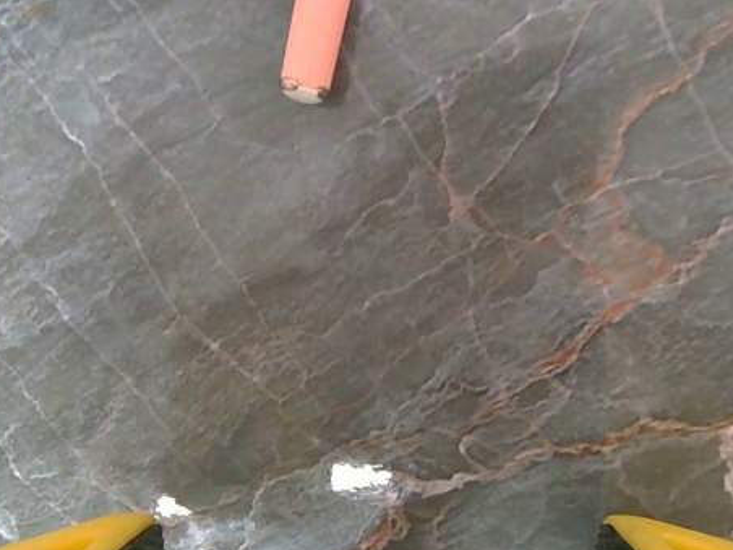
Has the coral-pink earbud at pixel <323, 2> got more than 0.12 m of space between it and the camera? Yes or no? no
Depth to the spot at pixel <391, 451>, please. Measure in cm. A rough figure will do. 9
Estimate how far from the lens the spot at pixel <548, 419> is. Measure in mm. 87
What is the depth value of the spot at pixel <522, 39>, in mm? 78
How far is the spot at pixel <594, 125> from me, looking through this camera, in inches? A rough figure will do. 3
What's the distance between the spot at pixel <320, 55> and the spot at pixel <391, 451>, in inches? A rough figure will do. 2
